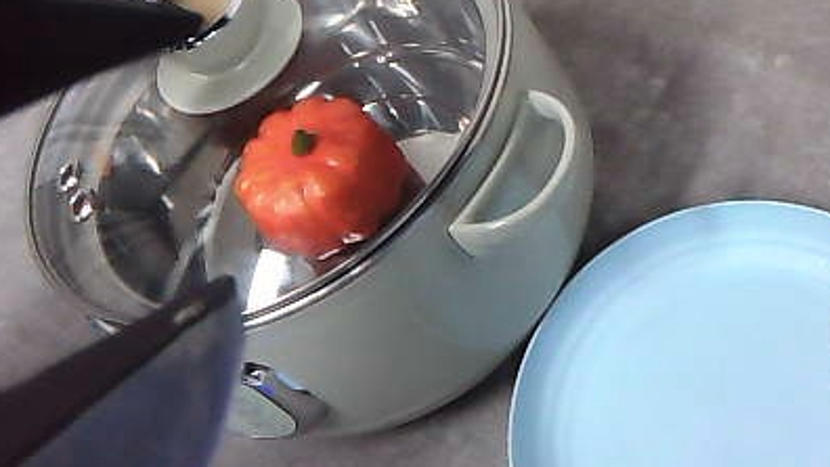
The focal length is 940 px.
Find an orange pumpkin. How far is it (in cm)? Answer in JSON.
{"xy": [321, 172], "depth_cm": 44.7}
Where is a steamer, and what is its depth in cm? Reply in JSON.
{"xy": [382, 250], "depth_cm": 36.2}
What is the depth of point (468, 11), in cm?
46.4
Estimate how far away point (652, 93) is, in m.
0.54
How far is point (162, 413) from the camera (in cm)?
10.5
